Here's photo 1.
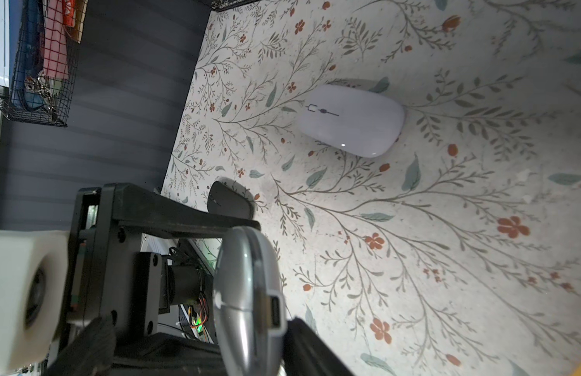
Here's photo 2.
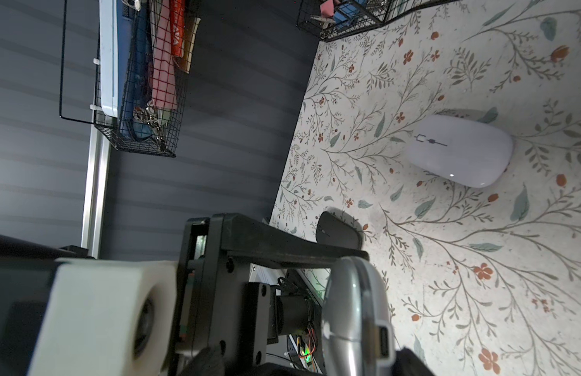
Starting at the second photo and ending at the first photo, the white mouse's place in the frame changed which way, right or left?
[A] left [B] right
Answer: [A]
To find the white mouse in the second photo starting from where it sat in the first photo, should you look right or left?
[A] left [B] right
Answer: [B]
